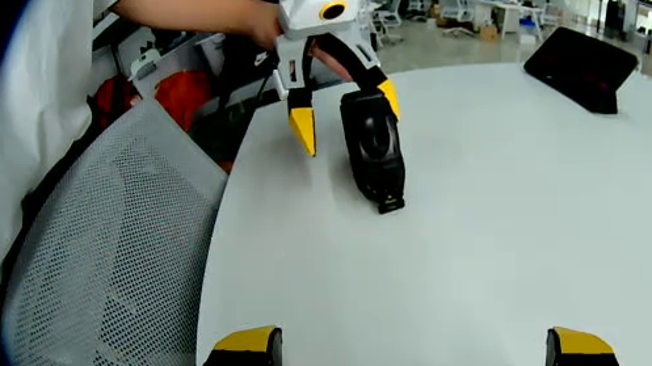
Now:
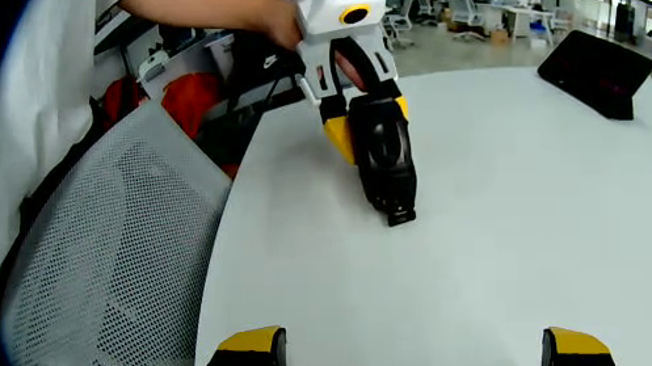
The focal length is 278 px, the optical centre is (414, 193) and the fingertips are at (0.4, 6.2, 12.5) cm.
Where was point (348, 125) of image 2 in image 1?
[341, 119]
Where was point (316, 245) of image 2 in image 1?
[311, 236]
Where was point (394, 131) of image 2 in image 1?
[383, 125]
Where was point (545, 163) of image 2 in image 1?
[530, 155]
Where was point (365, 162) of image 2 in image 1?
[357, 153]
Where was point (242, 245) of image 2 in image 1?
[239, 238]
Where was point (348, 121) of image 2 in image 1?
[341, 115]
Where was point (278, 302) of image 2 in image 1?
[275, 296]
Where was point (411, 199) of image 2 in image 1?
[400, 188]
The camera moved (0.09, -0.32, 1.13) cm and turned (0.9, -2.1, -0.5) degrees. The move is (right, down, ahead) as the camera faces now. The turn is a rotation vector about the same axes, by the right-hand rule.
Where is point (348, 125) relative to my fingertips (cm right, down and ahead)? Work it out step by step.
Same point in image 1: (341, 119)
Lens distortion: small
With the camera's turn undone = (341, 119) rotated by (-0.9, 2.1, 0.5) degrees = (353, 124)
Disparity in x = 353 - 348 = 5 px, too small to triangulate
Depth by eye ≈ 24.6 cm
Right of the camera ≈ -6.1 cm
Down from the camera ≈ -6.3 cm
Offset = (right, down, depth) - fingertips = (-6.1, -6.3, 24.6) - (0.4, 6.2, 12.5) = (-6.5, -12.5, 12.1) cm
Is that point where the fingertips would close? no
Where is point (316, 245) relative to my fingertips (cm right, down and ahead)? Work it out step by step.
Same point in image 1: (311, 236)
Lens distortion: small
With the camera's turn undone = (311, 236) rotated by (-0.9, 2.1, 0.5) degrees = (322, 239)
Disparity in x = 322 - 316 = 6 px, too small to triangulate
Depth by eye ≈ 21.6 cm
Right of the camera ≈ -8.0 cm
Down from the camera ≈ 4.3 cm
Offset = (right, down, depth) - fingertips = (-8.0, 4.3, 21.6) - (0.4, 6.2, 12.5) = (-8.4, -1.9, 9.1) cm
Is that point where the fingertips would close? no
